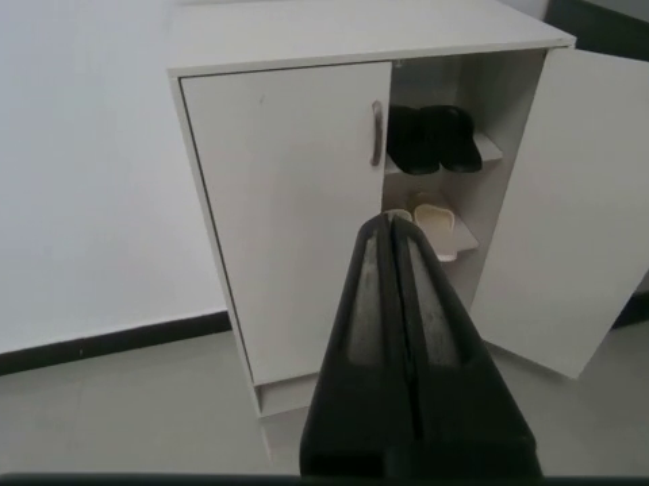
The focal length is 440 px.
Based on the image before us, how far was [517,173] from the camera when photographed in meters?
0.58

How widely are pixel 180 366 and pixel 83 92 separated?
0.55m

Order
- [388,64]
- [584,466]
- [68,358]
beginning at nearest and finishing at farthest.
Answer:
[388,64]
[584,466]
[68,358]

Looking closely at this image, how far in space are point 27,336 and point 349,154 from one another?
76.3cm

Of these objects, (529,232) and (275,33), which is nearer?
(275,33)

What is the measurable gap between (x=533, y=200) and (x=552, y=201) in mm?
24

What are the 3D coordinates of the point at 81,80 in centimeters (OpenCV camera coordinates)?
(-32.5, -21.9, 61.9)

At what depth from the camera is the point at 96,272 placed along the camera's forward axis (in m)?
0.82

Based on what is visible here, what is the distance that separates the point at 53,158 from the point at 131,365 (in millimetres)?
452

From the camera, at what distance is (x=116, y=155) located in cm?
69.4

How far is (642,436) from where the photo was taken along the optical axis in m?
0.80

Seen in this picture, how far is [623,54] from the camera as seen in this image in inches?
22.21

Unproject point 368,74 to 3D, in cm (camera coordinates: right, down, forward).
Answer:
(4.5, -16.9, 44.6)

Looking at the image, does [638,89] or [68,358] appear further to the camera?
[68,358]

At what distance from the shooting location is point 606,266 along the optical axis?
593mm

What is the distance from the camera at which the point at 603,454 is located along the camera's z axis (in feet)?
2.56

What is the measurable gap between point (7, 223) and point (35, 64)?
26.9 centimetres

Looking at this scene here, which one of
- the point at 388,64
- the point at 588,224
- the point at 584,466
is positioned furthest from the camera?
the point at 584,466

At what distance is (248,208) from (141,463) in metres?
0.56

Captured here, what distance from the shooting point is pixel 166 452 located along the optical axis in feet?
2.64

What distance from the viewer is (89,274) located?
0.82 meters

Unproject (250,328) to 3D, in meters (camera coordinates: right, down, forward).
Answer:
(-0.105, 0.123, 0.646)
